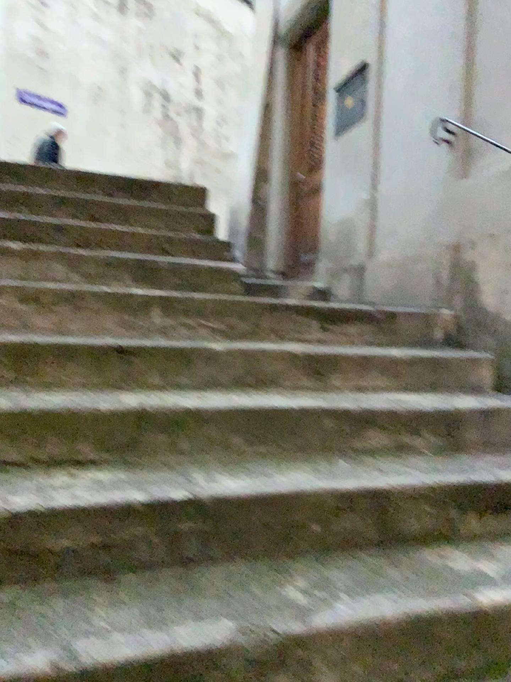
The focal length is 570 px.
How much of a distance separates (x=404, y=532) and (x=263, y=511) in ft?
1.24

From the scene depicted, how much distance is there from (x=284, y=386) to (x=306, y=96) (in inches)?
113

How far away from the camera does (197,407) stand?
66.8 inches

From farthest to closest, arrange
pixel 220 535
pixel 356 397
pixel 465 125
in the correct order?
1. pixel 465 125
2. pixel 356 397
3. pixel 220 535

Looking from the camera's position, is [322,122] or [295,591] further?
[322,122]

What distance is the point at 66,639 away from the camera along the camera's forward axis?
1007 mm

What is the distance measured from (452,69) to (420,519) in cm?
236

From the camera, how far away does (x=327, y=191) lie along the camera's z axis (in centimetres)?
362

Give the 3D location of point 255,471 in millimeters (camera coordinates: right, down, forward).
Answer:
(3, 366, 1505)

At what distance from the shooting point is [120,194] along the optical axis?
119 inches

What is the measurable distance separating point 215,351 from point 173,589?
927mm

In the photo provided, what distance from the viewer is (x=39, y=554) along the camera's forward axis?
1211 millimetres

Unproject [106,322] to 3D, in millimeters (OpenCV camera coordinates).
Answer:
(-504, -38, 1927)

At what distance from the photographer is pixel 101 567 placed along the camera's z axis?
1227 mm

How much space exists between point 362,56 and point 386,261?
1.51m

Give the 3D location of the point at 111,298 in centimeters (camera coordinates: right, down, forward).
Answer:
(-53, -13, 210)

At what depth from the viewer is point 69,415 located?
155cm

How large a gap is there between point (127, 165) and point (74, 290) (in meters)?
1.75

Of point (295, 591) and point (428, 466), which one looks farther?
point (428, 466)

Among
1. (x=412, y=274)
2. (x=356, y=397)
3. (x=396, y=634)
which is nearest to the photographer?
(x=396, y=634)

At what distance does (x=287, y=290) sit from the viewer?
2451mm

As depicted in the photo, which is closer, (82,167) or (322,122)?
(82,167)

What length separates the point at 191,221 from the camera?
3053mm
